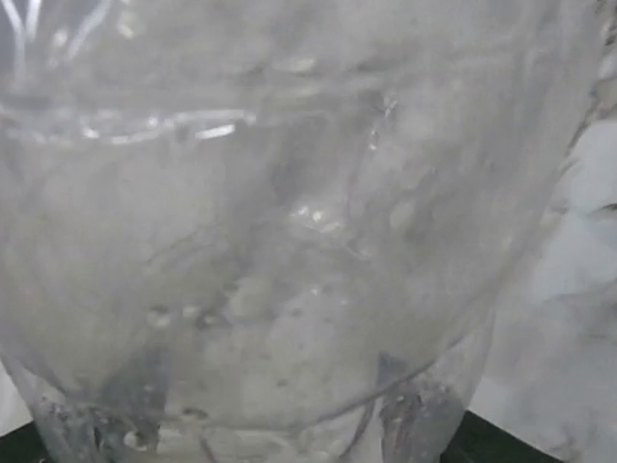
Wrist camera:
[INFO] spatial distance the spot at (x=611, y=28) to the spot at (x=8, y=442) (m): 0.28
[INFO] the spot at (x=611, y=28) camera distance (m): 0.27
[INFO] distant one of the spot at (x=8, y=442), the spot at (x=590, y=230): spot at (x=590, y=230)
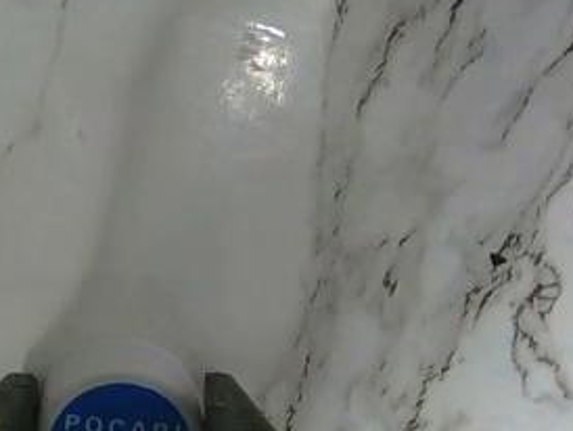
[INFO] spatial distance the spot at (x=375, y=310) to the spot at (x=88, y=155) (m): 0.06
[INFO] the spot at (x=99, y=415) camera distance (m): 0.13
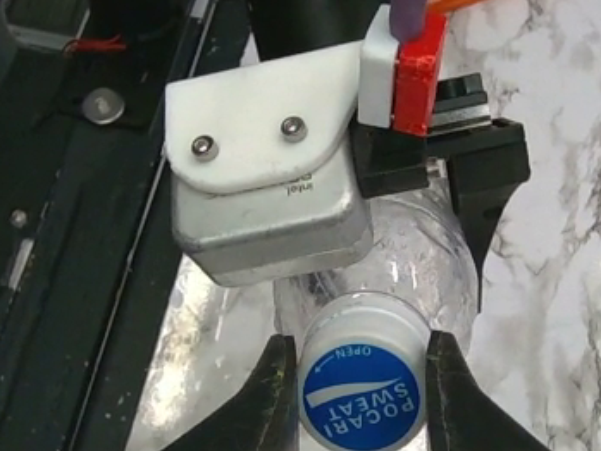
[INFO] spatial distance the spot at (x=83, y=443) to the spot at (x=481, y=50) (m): 0.42
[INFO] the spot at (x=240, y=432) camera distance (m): 0.09
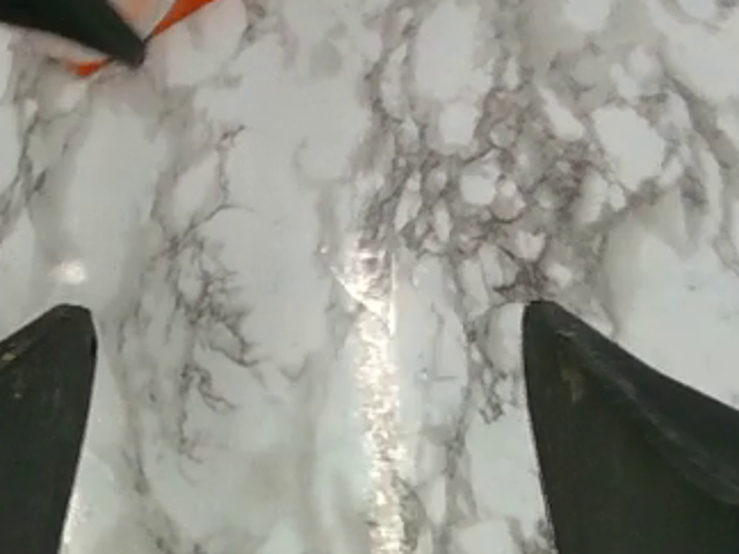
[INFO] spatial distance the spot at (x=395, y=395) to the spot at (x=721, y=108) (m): 0.27
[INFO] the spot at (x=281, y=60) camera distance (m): 0.56
